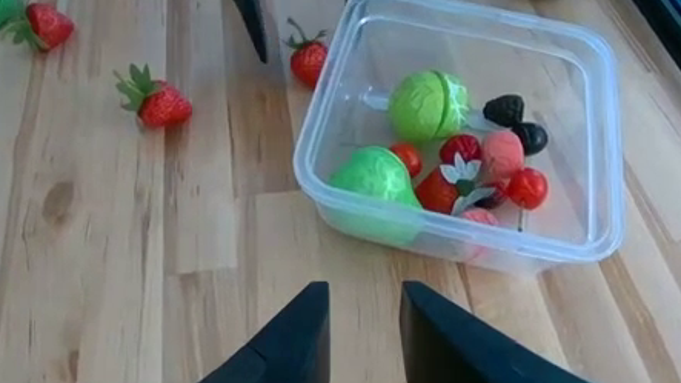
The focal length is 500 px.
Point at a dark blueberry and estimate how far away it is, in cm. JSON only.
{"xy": [504, 108], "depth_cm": 33.6}
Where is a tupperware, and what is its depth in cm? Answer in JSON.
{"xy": [528, 63], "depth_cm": 38.3}
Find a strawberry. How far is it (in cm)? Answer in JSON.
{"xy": [163, 108], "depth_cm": 32.8}
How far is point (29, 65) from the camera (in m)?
0.353
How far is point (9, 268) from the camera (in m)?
0.281
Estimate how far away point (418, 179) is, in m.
0.332
